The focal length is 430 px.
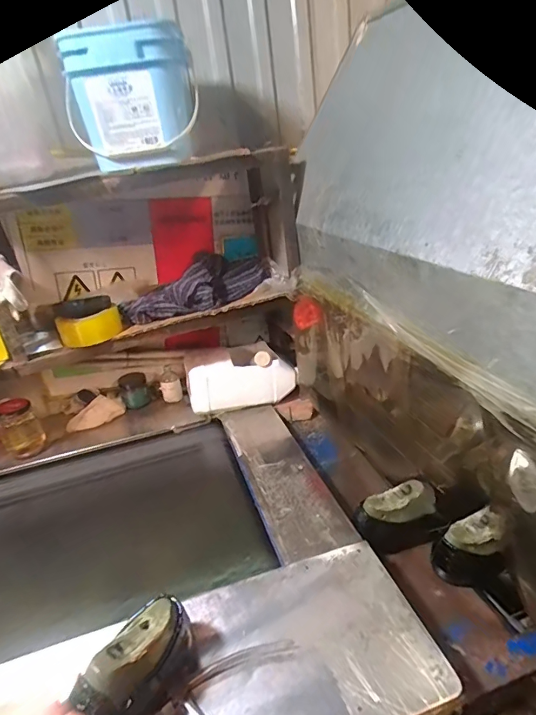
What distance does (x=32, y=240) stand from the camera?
1.071m

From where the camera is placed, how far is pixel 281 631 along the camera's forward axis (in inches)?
21.94

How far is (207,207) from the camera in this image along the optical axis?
115.8 centimetres

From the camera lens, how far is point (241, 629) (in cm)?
55.5

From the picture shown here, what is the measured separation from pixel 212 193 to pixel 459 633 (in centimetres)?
104.8

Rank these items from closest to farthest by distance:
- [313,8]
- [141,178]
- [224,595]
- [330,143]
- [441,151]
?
[441,151], [224,595], [330,143], [141,178], [313,8]

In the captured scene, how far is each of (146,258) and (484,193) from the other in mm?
882

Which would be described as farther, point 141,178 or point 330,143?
point 141,178

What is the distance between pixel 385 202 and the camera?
65.2 cm

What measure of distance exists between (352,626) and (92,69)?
0.912m

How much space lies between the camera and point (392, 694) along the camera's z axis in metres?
0.486

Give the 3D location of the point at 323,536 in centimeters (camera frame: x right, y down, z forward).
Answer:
(9.1, 29.0, 69.9)

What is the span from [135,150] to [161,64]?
15.6cm

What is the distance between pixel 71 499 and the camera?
0.919 meters

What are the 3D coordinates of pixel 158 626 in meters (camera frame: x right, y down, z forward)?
(-0.126, 0.308, 0.496)

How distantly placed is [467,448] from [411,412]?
0.349 feet

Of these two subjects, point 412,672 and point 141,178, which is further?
point 141,178

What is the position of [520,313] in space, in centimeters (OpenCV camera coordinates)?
(25.2, -4.4, 43.0)

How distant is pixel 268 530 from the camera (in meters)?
0.732

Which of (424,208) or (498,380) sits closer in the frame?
(498,380)

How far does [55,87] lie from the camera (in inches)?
43.13

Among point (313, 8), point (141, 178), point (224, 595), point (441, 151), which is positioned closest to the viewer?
point (441, 151)

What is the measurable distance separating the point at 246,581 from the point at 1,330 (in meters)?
0.636
